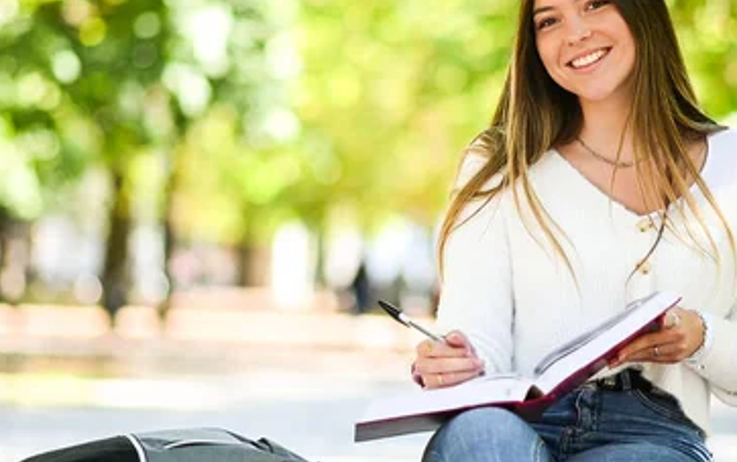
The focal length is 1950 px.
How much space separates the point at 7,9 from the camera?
1787 centimetres

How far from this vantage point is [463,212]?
4.61 m

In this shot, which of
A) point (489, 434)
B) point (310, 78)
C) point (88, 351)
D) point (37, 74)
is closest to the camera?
point (489, 434)

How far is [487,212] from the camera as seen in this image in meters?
4.58

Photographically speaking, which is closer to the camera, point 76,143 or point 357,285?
point 76,143

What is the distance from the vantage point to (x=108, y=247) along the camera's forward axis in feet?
113

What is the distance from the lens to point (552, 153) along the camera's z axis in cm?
467

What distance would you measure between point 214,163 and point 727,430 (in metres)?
24.6

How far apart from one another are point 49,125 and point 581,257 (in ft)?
59.4

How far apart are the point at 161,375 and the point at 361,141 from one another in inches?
581

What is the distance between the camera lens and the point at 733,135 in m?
4.59

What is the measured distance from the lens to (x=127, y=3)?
17942 mm

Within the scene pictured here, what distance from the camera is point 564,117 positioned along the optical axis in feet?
15.7

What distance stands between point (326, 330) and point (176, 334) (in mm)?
5440

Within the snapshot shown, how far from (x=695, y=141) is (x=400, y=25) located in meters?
23.5

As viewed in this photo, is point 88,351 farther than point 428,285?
No

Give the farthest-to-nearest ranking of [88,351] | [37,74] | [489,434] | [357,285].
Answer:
[357,285]
[88,351]
[37,74]
[489,434]

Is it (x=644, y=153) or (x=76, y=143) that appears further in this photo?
(x=76, y=143)

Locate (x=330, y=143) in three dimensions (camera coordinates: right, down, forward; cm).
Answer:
(-70, -162, 3623)

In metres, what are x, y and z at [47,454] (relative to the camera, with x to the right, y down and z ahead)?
(-0.66, 0.46, 4.05)

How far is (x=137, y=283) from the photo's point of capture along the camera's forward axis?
5858 centimetres

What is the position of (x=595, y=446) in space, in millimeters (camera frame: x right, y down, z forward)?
(498, 474, 4262)

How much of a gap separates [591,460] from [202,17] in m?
13.2
